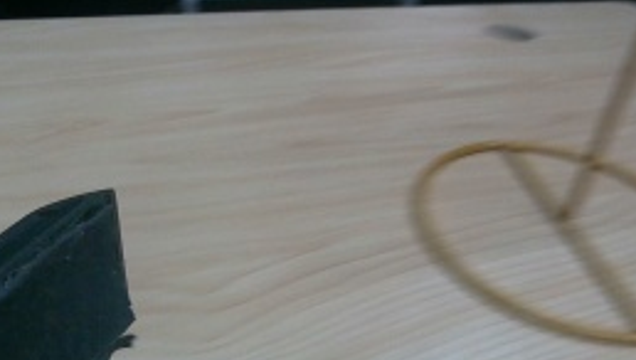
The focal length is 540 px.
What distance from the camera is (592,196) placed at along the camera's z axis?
304 mm

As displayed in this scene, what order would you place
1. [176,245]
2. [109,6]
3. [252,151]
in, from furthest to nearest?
[109,6], [252,151], [176,245]

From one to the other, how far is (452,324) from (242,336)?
0.282 ft

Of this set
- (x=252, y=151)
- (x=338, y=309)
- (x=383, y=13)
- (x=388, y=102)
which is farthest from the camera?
(x=383, y=13)

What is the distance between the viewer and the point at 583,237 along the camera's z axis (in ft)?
0.889

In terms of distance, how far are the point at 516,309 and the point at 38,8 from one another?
2.011m

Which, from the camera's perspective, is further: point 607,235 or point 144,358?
point 607,235

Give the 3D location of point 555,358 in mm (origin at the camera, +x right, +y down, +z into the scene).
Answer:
(95, 71, 208)

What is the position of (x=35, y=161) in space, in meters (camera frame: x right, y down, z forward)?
(-0.155, -0.010, 0.297)

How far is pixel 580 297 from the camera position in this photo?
0.236m

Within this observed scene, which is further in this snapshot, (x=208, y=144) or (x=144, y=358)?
(x=208, y=144)

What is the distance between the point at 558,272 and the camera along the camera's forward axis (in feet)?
0.816

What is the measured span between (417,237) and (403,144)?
9.1 centimetres

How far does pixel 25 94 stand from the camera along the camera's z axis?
0.360 meters

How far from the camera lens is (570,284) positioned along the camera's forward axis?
0.242 metres

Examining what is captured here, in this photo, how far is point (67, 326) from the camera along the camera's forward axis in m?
0.073

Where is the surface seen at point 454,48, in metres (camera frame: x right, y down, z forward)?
(0.125, -0.120, 0.486)

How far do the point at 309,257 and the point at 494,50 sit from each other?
333 millimetres

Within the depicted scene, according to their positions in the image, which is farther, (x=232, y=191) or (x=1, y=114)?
(x=1, y=114)

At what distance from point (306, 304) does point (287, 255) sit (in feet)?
0.102

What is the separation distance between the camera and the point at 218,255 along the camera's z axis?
0.245 metres

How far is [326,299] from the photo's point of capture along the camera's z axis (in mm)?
227

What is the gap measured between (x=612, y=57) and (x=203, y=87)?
38.0cm
